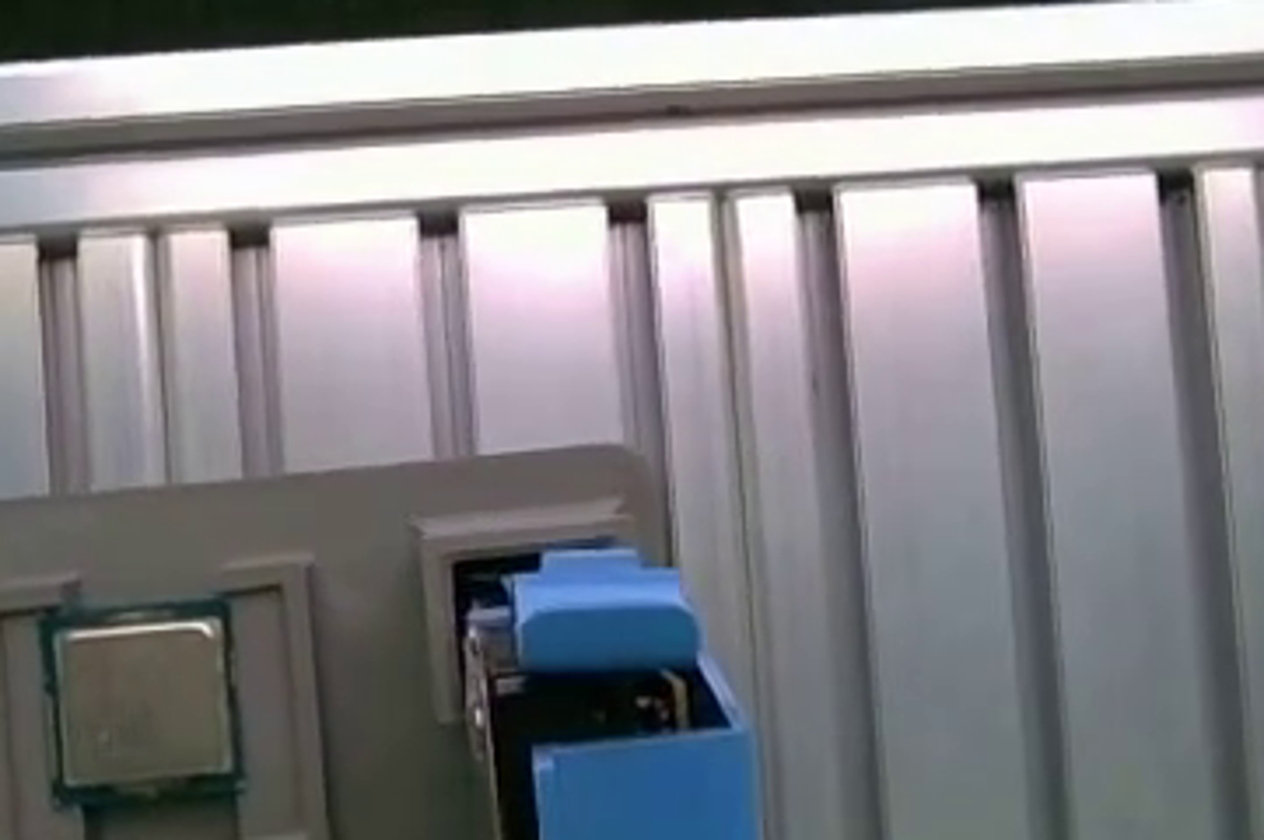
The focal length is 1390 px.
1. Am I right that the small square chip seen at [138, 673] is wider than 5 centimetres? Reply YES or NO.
NO
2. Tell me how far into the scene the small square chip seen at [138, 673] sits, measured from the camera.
approximately 26.4 centimetres
